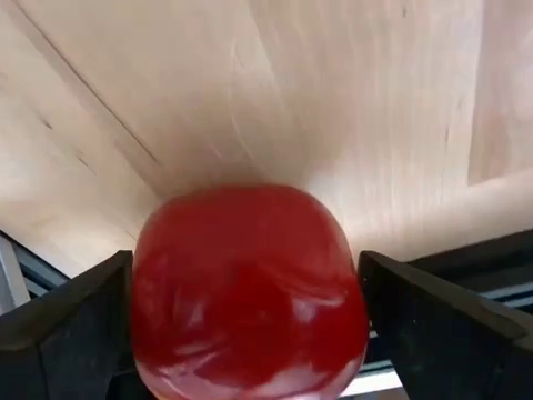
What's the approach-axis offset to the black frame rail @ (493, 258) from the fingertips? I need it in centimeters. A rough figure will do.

Approximately 2 cm.

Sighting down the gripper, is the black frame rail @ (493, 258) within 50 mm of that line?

Nope

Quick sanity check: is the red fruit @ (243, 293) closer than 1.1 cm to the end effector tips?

Nope

